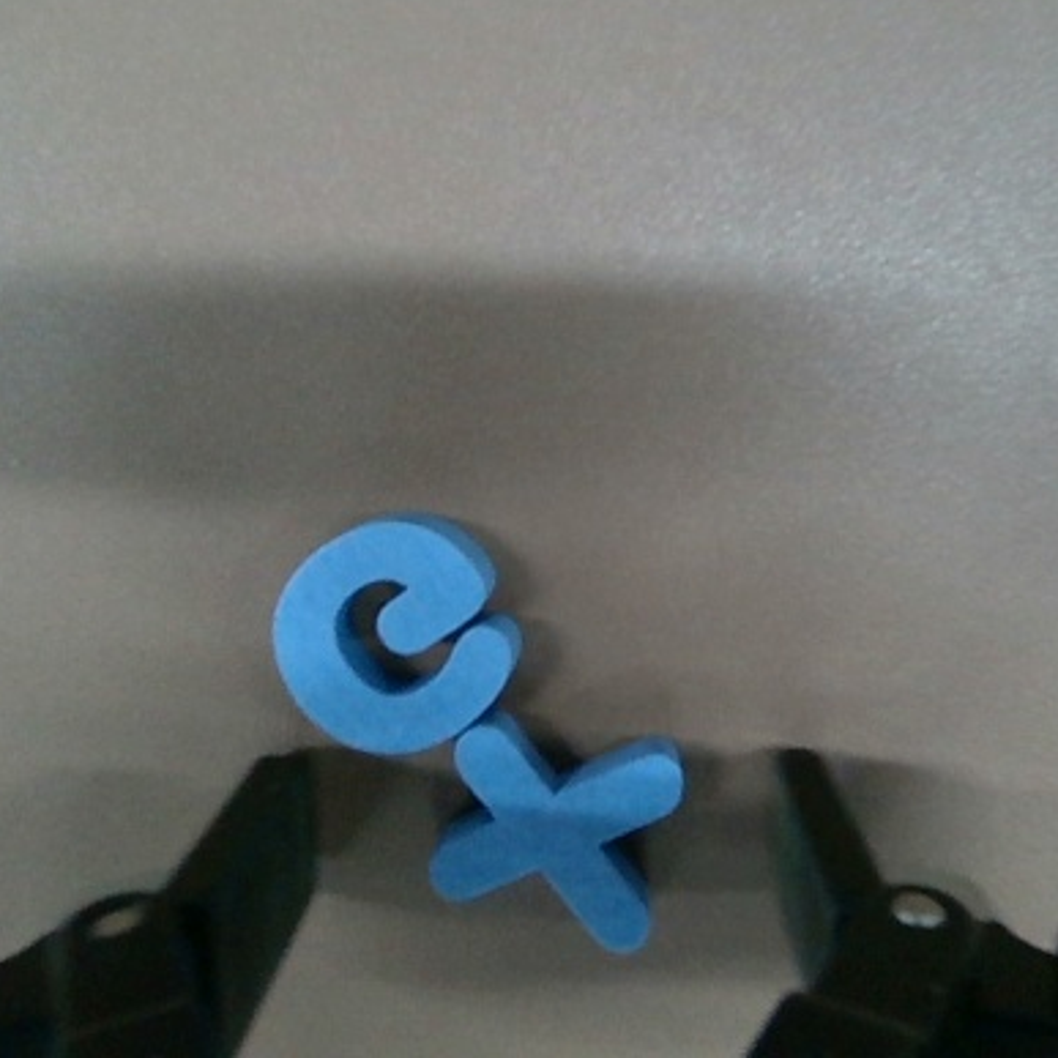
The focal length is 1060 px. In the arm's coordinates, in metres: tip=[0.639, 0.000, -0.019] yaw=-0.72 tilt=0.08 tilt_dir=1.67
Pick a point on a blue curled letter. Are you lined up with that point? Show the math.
Blue curled letter: pixel (370, 709)
Spot straight below the gripper: (540, 791)
Error right in the picture ≈ -0.021 m
Error up in the picture ≈ 0.020 m
Picture right, in the arm's axes = (cos(yaw), sin(yaw)) = (cos(-0.72), sin(-0.72)) = (0.752, -0.659)
Picture up, in the arm's axes = (-sin(yaw), cos(yaw)) = (0.659, 0.752)
Move = error right × picture right + error up × picture up = -0.021 × (0.752, -0.659) + 0.020 × (0.659, 0.752) = (-0.003, 0.029) m
New position = tip + move = (0.639, 0.000) + (-0.003, 0.029) = (0.636, 0.029) m
Distance to move = √((-0.003)² + 0.029²) = 0.029 m
Lined up (within 0.02 m)? 0.029 ≥ 0.02, so no
